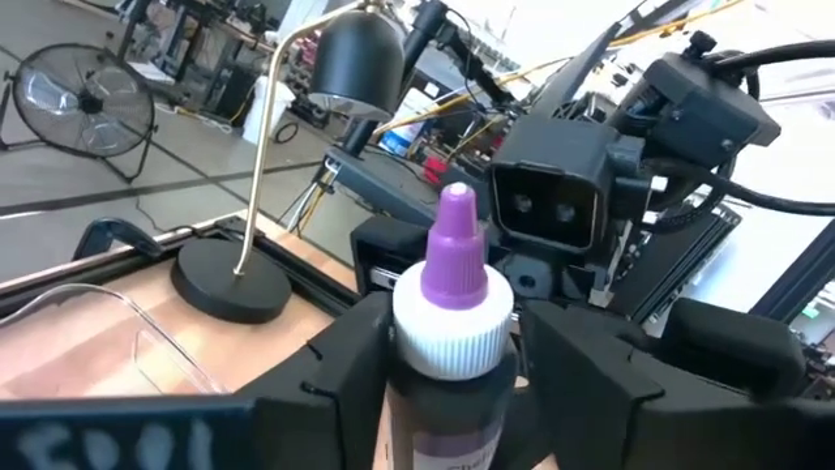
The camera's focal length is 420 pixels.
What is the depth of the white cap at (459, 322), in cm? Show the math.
Physical size ≈ 2.7 cm
Edge pixels: (394, 319), (510, 326)
Apparent size = √((510 − 394)² + (326 − 319)²) = 116 px
Depth = focal length × physical size ÷ apparent size = 420 × 2.7 ÷ 116 = 9.8 cm
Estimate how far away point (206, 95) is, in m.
3.70
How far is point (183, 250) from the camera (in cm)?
61.2
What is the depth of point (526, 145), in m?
0.19
